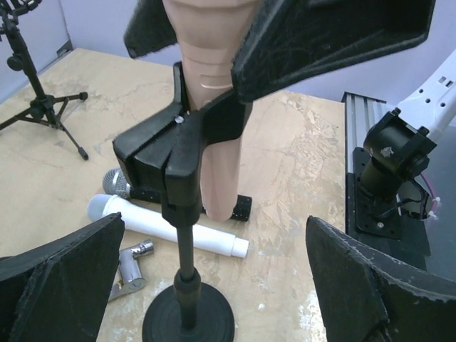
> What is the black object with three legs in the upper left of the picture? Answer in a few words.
A small tripod stand
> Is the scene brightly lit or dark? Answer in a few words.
Brightly lit
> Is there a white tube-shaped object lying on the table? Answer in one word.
Yes
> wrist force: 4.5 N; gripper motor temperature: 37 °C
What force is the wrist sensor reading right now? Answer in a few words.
4.5 N
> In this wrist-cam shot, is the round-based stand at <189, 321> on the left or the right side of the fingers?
Left.
